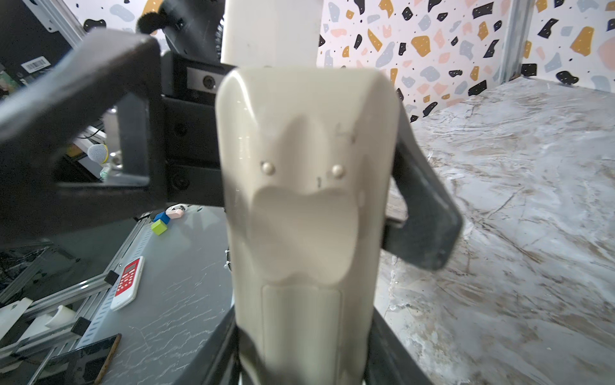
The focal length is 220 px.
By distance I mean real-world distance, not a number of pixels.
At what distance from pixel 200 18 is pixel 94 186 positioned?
14.0 cm

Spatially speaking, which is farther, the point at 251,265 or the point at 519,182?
the point at 519,182

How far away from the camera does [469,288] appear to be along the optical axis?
0.286 metres

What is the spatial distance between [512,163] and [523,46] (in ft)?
1.395

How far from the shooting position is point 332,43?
568 mm

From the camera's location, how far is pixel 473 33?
58.8 cm

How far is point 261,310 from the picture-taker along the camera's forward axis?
0.222 feet

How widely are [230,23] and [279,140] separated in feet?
0.289

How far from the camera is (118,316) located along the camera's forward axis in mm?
480

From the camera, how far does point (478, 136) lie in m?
0.488

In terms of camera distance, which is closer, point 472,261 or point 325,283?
point 325,283

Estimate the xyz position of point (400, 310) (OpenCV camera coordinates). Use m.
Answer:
(0.134, 0.154, 0.297)

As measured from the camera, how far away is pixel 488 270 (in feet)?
0.962

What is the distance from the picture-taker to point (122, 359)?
39.6 cm

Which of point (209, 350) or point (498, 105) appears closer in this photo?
point (209, 350)

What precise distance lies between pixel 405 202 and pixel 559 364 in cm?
31.0

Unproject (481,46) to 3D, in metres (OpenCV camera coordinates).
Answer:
(0.504, -0.378, 0.607)

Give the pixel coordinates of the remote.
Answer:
(306, 200)
